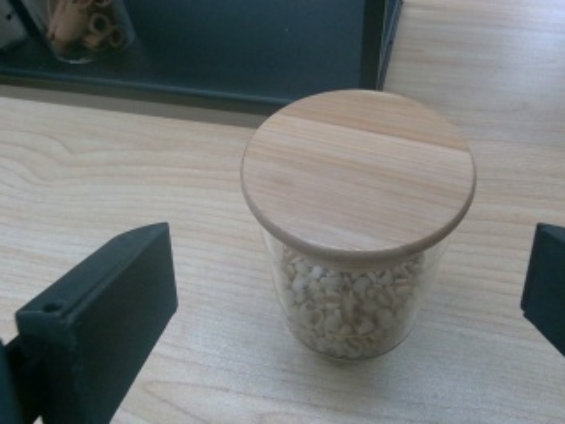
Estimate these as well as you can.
1. Depth of point (x=45, y=136) from the viewer?
[A] 26.5 cm [B] 13.7 cm
A
2. In terms of depth, which comes first from the camera: point (x=541, y=62) or point (x=37, y=386)?
[A] point (x=37, y=386) [B] point (x=541, y=62)
A
3. Distance of the nut jar @ (x=359, y=232) from camera < 6 cm?
[A] Yes [B] No
B
4. depth check: point (x=438, y=278) beyond point (x=293, y=41)?
[A] No [B] Yes
A
